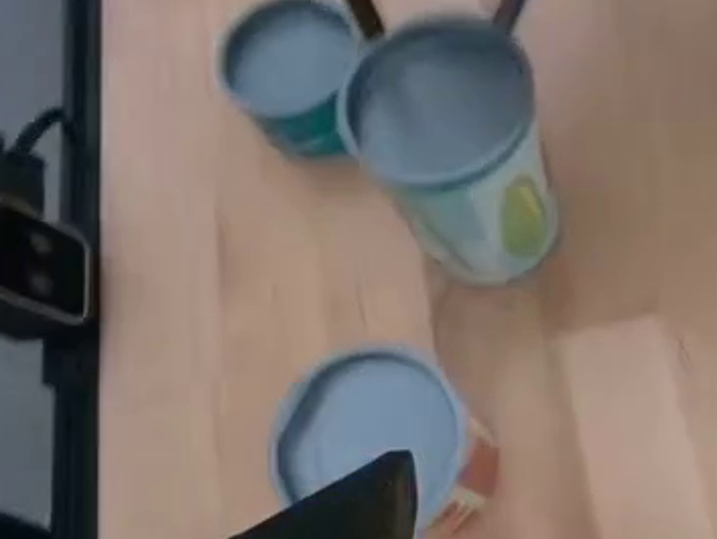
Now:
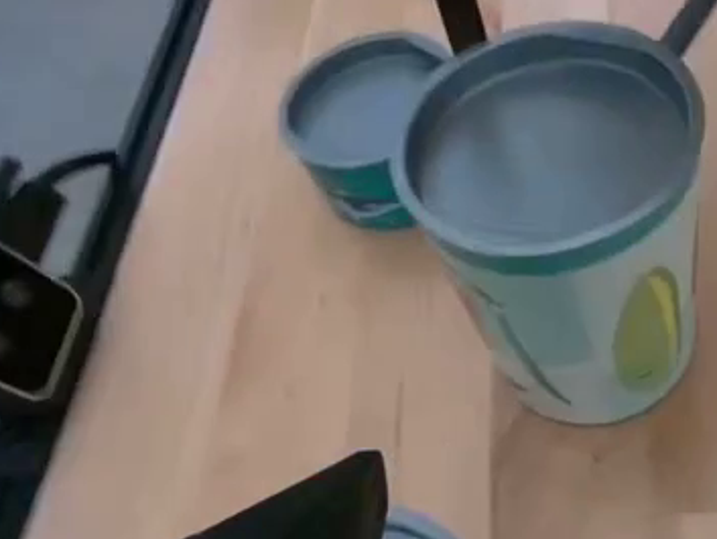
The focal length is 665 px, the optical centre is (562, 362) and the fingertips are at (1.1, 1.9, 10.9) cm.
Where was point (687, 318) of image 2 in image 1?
[549, 203]
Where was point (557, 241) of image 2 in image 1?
[455, 169]
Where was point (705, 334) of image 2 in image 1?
[566, 212]
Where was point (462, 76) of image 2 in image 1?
[374, 59]
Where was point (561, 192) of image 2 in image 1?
[451, 136]
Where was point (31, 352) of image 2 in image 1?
[67, 286]
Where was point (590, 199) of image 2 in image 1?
[470, 139]
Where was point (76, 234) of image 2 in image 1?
[56, 187]
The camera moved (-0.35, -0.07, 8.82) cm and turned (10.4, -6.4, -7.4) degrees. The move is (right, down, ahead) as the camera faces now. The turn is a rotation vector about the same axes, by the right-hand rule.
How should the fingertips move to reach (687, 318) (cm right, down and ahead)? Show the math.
Same point in image 1: (549, 203)
Lens distortion: small
With the camera's turn undone = (549, 203) rotated by (-10.4, 6.4, 7.4) degrees = (635, 330)
Disparity in x = 635 - 687 = -52 px
Pixels from centre = 635 - 562 = 73 px
Depth = (focal length × move right - pixels from centre × move ahead) / disparity = (665 × (-0.35) - 73 × 8.82) / (-52) = (-232.75 - 643.86) / (-52) = -876.61 / (-52) = 16.9 cm
Right of the camera = (x - centre x) × depth / focal length = (687 - 562) × 16.9 / 665 = 3.2 cm
Down from the camera = (y - centre y) × depth / focal length = (318 - 362) × 16.9 / 665 = -1.1 cm
Offset = (right, down, depth) - fingertips = (3.2, -1.1, 16.9) - (1.1, 1.9, 10.9) = (2.1, -3.0, 6.0) cm
Is that point where the fingertips would close? no
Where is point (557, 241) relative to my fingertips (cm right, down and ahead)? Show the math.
Same point in image 1: (455, 169)
Lens distortion: small
With the camera's turn undone = (455, 169) rotated by (-10.4, 6.4, 7.4) degrees = (550, 289)
Disparity in y = 289 - 241 = 48 px
Pixels from centre = 289 - 362 = -73 px
Depth = (focal length × move down - pixels from centre × move ahead) / disparity = (665 × (-0.07) - (-73) × 8.82) / 48 = (-46.55 - (-643.86)) / 48 = 597.31 / 48 = 12.4 cm
Right of the camera = (x - centre x) × depth / focal length = (557 - 562) × 12.4 / 665 = -0.1 cm
Down from the camera = (y - centre y) × depth / focal length = (241 - 362) × 12.4 / 665 = -2.3 cm
Offset = (right, down, depth) - fingertips = (-0.1, -2.3, 12.4) - (1.1, 1.9, 10.9) = (-1.2, -4.2, 1.5) cm
Is that point where the fingertips would close? no
